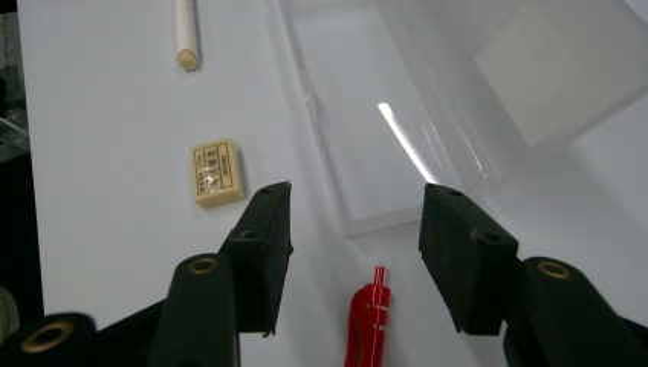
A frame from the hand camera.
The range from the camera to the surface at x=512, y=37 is 140 millimetres.
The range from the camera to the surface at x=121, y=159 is 190 millimetres.
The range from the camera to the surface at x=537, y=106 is 132 millimetres.
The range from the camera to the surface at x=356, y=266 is 155 millimetres.
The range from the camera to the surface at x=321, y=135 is 190 millimetres.
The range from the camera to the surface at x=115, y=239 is 168 millimetres.
